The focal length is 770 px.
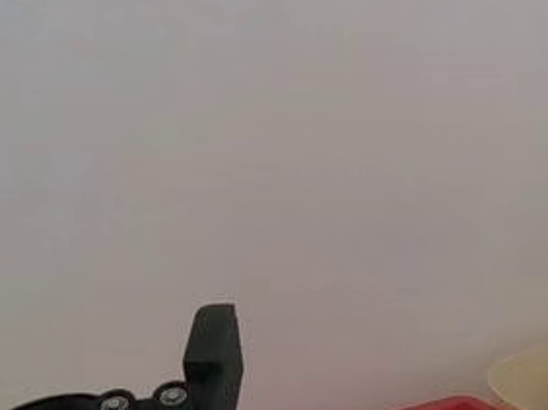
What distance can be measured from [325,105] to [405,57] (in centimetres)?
7.1

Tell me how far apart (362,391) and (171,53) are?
26.5 centimetres

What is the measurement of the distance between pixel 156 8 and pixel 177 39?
1.9cm

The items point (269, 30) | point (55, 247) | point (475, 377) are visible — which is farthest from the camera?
point (475, 377)

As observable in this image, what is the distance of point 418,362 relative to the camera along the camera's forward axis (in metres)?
0.562

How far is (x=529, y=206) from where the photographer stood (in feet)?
1.952

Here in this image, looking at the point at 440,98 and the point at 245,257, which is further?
the point at 440,98

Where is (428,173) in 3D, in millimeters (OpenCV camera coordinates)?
(110, -22, 540)

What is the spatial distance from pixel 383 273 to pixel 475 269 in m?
0.088

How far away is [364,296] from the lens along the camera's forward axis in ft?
1.737

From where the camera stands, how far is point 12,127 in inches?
16.16

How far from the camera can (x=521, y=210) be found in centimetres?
59.2

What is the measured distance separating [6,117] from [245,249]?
0.502ft

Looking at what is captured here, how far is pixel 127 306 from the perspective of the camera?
0.451m

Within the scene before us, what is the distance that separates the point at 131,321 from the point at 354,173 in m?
0.170

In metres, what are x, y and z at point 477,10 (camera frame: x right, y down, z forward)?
(0.144, -0.139, 0.540)

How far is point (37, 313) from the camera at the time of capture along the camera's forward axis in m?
0.430

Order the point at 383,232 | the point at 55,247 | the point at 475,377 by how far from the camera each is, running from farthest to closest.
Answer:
the point at 475,377 > the point at 383,232 > the point at 55,247

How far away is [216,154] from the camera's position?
18.22 inches

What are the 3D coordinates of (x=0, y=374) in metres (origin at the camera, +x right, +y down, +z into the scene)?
(-0.143, 0.090, 0.426)

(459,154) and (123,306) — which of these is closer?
(123,306)

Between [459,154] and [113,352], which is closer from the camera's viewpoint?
[113,352]

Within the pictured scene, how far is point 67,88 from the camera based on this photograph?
0.420 m
